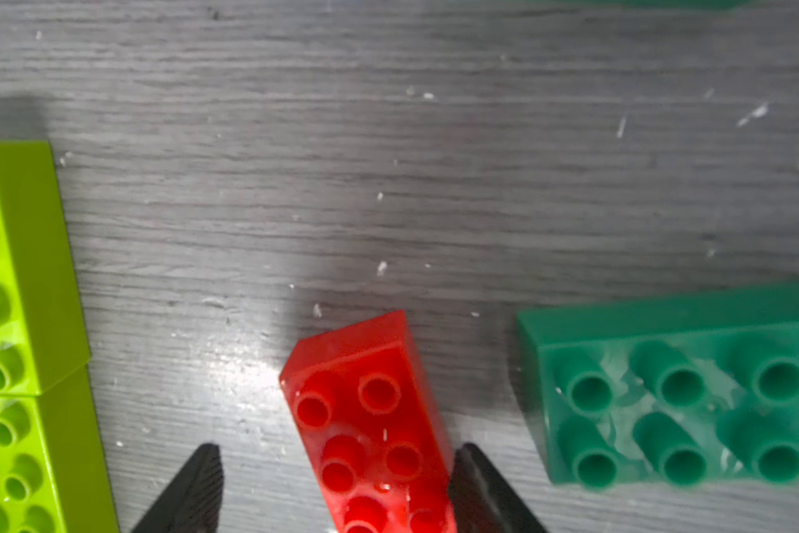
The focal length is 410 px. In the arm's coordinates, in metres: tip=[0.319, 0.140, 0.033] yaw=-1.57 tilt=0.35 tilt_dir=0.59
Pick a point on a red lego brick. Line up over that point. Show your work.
Red lego brick: pixel (368, 443)
Spot straight below the gripper: (346, 462)
Gap right in the picture ≈ 0.006 m
Gap up in the picture ≈ 0.006 m
Picture right, in the arm's axes = (cos(yaw), sin(yaw)) = (cos(-1.57), sin(-1.57)) = (0.001, -1.000)
Picture up, in the arm's axes = (-sin(yaw), cos(yaw)) = (1.000, 0.001)
Move = gap right × picture right + gap up × picture up = 0.006 × (0.001, -1.000) + 0.006 × (1.000, 0.001) = (0.006, -0.006) m
New position = tip + move = (0.319, 0.140) + (0.006, -0.006) = (0.325, 0.134) m
Distance to move = √(0.006² + (-0.006)²) = 0.008 m
Lined up to begin with (within 0.02 m)? 0.008 < 0.02, so yes
